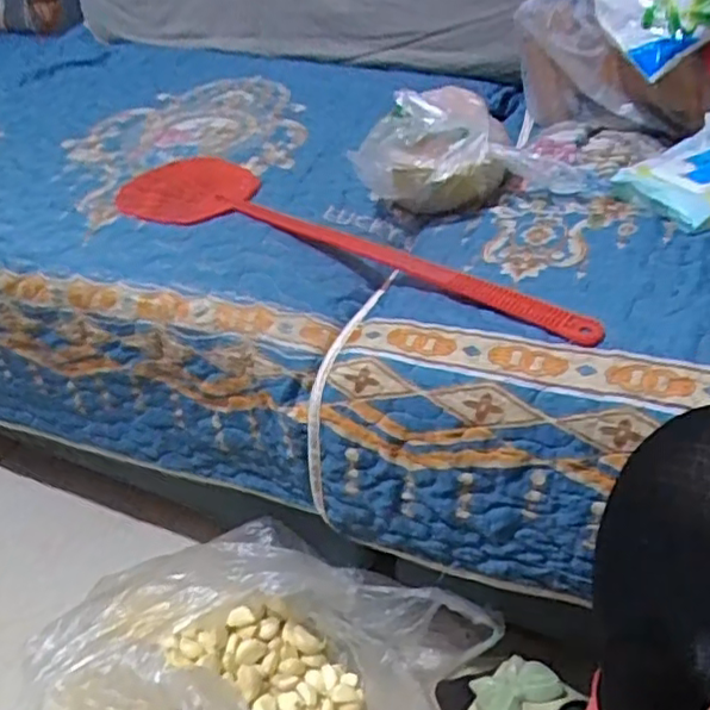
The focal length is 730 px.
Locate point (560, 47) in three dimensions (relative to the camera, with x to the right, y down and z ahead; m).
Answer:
(0.190, -0.284, 0.673)

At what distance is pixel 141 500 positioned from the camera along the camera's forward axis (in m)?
0.919

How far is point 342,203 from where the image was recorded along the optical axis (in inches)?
27.51

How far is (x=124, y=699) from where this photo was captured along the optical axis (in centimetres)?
60.9

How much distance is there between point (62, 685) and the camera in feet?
2.056

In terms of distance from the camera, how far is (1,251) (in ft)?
2.319

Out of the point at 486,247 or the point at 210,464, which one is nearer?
the point at 486,247

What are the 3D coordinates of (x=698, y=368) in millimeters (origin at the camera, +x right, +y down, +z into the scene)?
(233, 9, 495)

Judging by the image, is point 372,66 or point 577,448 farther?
point 372,66

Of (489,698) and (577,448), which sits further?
(489,698)

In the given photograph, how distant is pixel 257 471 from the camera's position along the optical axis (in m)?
0.697

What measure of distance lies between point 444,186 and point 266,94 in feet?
1.142

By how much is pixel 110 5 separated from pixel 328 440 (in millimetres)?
797

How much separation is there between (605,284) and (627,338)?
5.4 cm

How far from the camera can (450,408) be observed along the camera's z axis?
1.780 feet

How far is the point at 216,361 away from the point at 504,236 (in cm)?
27.0

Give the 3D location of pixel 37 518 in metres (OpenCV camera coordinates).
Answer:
(-0.401, 0.207, 0.920)

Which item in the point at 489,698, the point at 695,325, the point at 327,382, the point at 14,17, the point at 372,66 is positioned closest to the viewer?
the point at 695,325

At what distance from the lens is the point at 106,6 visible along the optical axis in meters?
1.052

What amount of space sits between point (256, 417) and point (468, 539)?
210 mm

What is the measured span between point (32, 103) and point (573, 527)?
2.683 ft

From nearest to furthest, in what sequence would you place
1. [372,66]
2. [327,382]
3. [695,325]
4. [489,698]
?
1. [695,325]
2. [327,382]
3. [489,698]
4. [372,66]

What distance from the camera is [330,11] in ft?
2.698
